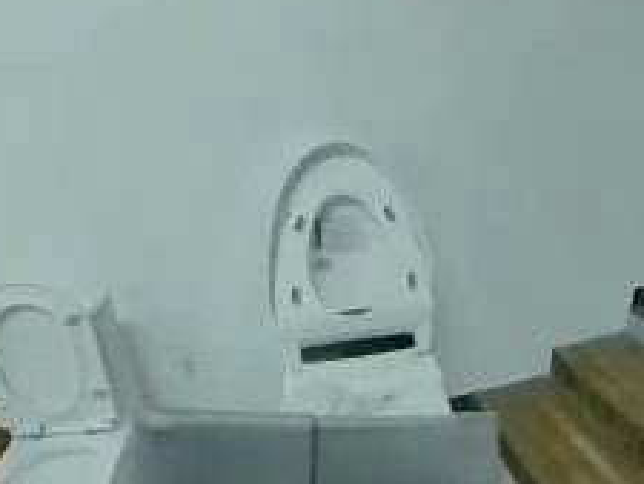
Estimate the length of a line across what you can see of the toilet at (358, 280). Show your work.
Physical span ≈ 41.1 cm
Edges: (271, 288), (431, 274)
Span in the image = √((431 − 271)² + (288 − 274)²) = 161 px
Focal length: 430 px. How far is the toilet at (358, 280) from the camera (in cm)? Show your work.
Depth = focal length × physical span ÷ span in the image = 430 × 41.1 ÷ 161 = 109.8 cm
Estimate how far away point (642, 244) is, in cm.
144.0
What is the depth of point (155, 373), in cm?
132.6
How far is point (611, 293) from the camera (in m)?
1.49
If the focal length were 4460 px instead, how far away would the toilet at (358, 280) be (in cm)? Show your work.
Depth = focal length × physical span ÷ span in the image = 4460 × 41.1 ÷ 161 = 1138.5 cm
